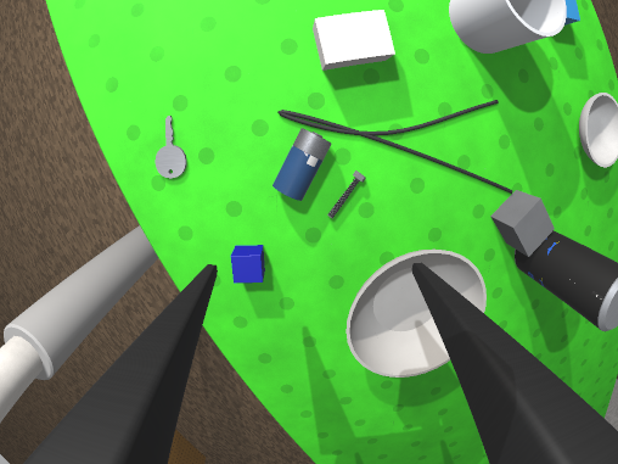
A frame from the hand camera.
Prompt: Say the depth of the key at (170, 155).
Response: roughly 248 mm

Prompt: I'd like the distance from the camera to the bowl at (403, 316).
Response: roughly 305 mm

Prompt: Tell me the distance from the camera to the block at (353, 39).
Response: roughly 207 mm

Prompt: I'd like the distance from the camera to the cube at (248, 263).
Response: roughly 258 mm

Prompt: how far the battery at (302, 165) from the block at (353, 39)
Response: roughly 101 mm

